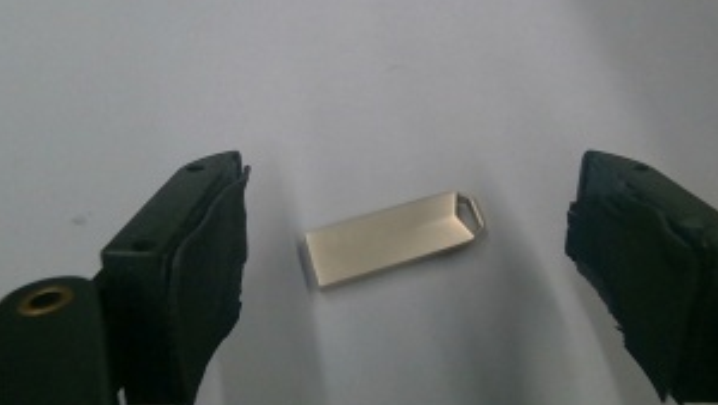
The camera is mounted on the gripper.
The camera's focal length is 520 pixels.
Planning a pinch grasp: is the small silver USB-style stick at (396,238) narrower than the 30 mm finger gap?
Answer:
yes
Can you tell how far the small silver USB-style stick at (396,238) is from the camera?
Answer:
It's roughly 11.7 cm from the lens.
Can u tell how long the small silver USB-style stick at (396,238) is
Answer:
That's around 4.1 cm.
